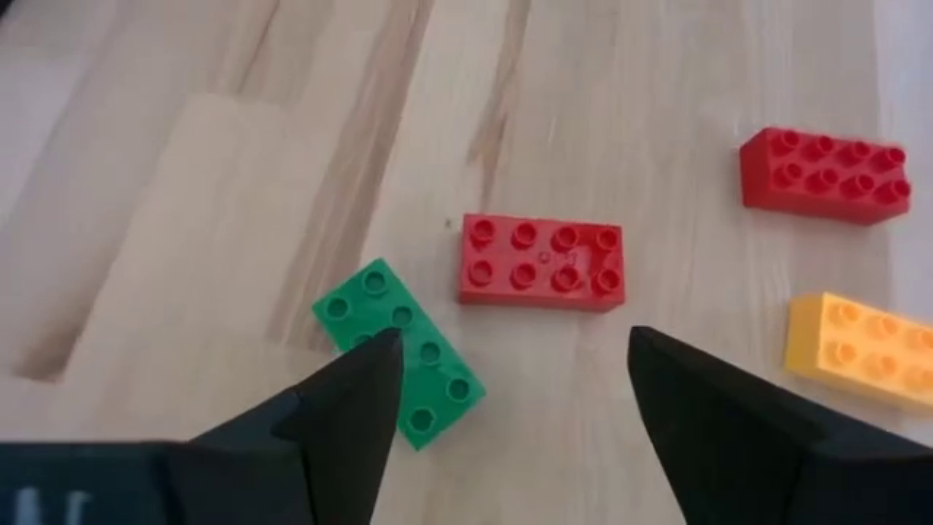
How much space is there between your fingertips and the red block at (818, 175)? Estimated at 175 millimeters.
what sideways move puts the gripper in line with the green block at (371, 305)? That's 46 millimeters left.
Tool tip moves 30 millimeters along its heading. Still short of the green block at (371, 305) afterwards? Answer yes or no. Yes
